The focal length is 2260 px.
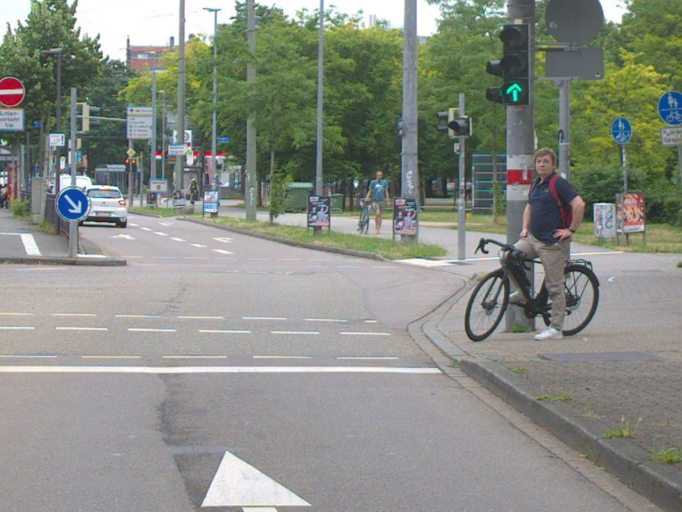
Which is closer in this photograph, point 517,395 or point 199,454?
point 199,454

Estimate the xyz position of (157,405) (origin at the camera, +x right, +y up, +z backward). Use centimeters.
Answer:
(-117, -95, -1438)

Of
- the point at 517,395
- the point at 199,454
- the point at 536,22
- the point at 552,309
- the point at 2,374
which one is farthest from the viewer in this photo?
the point at 536,22

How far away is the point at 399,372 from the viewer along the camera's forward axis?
16.9 metres

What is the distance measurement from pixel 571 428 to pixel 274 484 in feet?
9.11

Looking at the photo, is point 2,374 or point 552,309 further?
point 552,309

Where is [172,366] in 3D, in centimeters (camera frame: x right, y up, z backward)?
(-130, -84, -1737)

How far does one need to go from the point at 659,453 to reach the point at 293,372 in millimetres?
5704

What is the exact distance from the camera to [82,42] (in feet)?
194

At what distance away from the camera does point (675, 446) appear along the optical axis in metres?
11.5

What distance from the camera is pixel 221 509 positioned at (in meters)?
10.2

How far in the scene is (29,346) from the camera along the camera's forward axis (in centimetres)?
1910

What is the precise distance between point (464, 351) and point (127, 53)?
136 ft

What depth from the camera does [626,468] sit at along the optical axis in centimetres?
1158

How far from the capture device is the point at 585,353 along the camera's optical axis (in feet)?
61.0

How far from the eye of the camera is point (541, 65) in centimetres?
7626

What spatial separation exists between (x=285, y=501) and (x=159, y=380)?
5900mm

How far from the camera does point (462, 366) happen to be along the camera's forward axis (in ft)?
58.2

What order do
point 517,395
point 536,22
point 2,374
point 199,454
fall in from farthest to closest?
1. point 536,22
2. point 2,374
3. point 517,395
4. point 199,454

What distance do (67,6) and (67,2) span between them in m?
0.43

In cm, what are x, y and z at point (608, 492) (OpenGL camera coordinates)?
(128, -112, -1095)

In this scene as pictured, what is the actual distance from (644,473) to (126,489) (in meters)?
2.57
